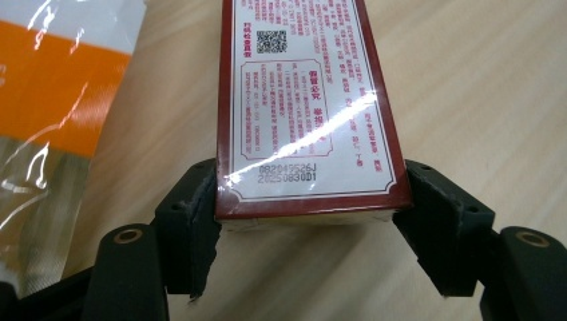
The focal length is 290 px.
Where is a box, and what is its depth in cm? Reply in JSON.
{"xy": [312, 167], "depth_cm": 8.2}
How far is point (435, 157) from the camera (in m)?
0.130
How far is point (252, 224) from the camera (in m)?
0.087
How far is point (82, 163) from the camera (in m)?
0.094
